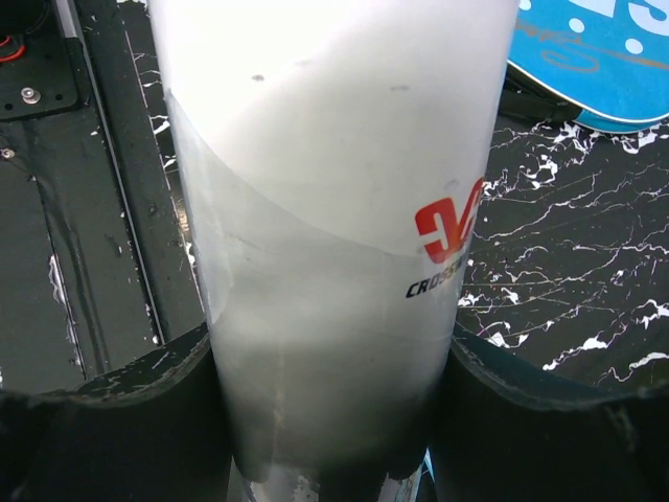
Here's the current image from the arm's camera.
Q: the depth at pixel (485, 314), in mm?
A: 401 millimeters
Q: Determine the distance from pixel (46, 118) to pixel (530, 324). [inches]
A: 19 inches
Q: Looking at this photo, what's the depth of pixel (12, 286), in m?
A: 0.33 meters
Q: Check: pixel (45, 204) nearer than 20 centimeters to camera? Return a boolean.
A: False
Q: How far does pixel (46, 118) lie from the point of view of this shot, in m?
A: 0.36 meters
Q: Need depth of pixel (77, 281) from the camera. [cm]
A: 34 centimeters
